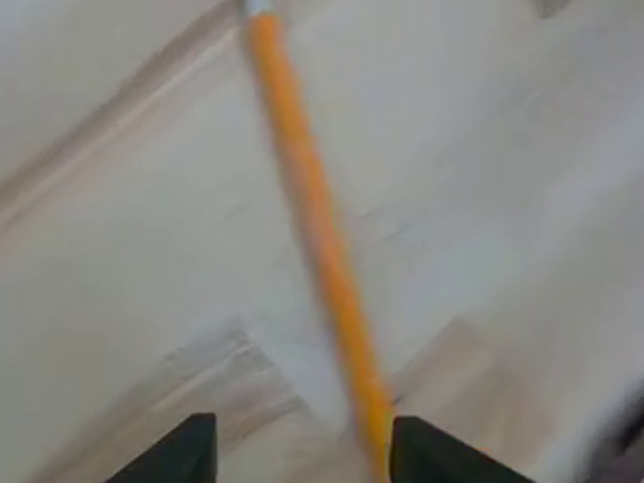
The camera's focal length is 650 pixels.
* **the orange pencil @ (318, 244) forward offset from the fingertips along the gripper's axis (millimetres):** 70
